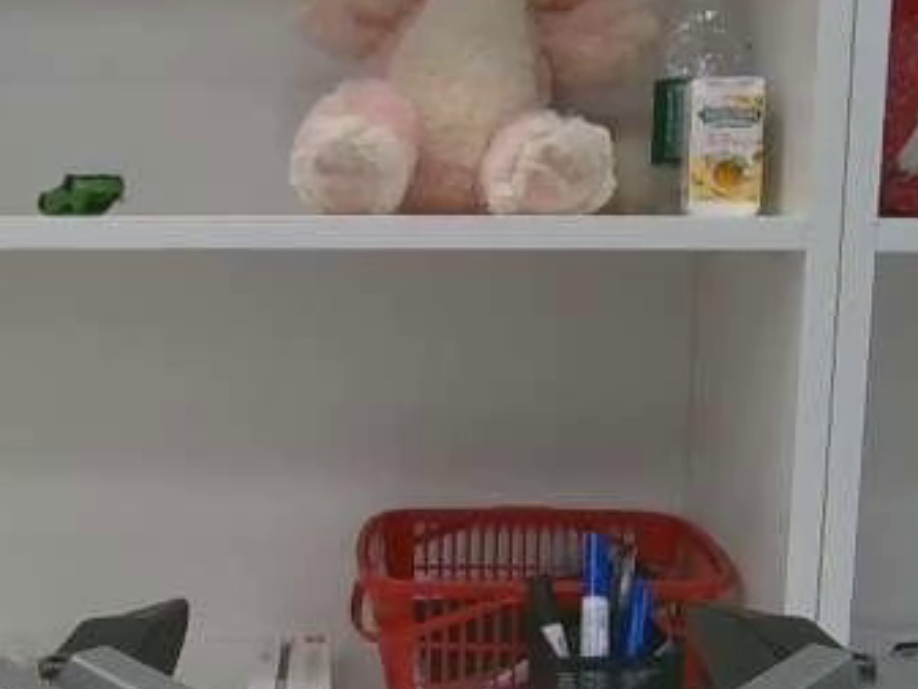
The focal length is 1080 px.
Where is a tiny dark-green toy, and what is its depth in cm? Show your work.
Position in the image: (80, 194)
Edge pixels: (39, 196), (121, 196)
Apparent span = 121 - 39 = 82 px
Actual span ≈ 6.0 cm
Depth = focal length * actual span / apparent span = 1080 * 6.0 / 82 = 79.0 cm
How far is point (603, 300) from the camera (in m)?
0.84
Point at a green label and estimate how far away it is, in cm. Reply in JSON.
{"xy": [668, 123], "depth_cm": 68.9}
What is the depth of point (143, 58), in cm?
82.7
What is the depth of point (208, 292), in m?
0.85
